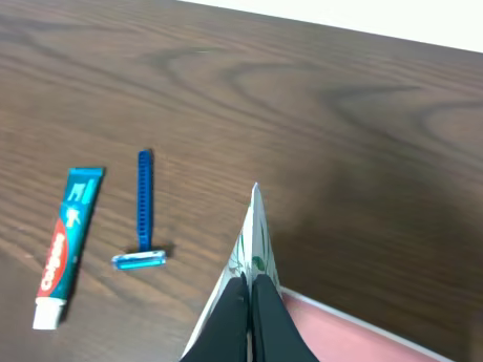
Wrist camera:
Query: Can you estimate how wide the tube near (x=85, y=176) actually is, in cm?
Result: 2.4
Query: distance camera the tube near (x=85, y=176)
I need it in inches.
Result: 12.9
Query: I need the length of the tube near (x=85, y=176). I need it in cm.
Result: 14.5
